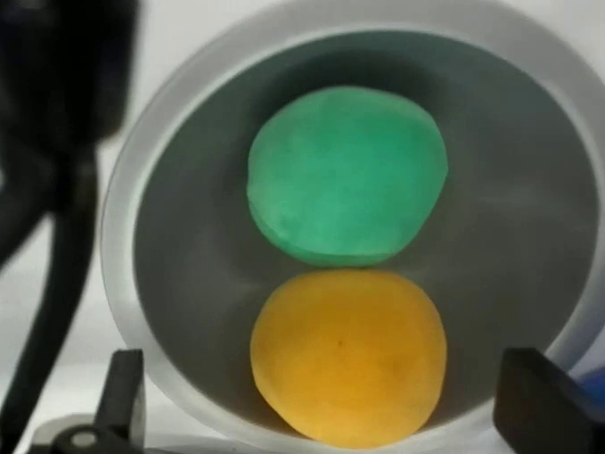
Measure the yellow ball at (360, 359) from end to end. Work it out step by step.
True span ≈ 6.4 cm
Edge pixels: (251, 359), (445, 359)
Span in the image = 445 − 251 = 194 px
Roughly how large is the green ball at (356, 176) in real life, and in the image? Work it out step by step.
True span ≈ 6.0 cm
Edge pixels: (249, 176), (445, 176)
Span in the image = 445 − 249 = 196 px
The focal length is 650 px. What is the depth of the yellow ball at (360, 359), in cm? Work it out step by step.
Depth = focal length × true span / span in the image = 650 × 6.4 / 194 = 21.4 cm
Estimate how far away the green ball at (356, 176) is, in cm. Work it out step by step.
Depth = focal length × true span / span in the image = 650 × 6.0 / 196 = 19.9 cm
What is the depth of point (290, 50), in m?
0.18
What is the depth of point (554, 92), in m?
0.17
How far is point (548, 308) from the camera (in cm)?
21.1
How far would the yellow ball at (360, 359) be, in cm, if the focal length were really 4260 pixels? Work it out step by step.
Depth = focal length × true span / span in the image = 4260 × 6.4 / 194 = 140.5 cm
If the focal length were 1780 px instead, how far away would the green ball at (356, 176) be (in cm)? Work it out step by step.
Depth = focal length × true span / span in the image = 1780 × 6.0 / 196 = 54.5 cm
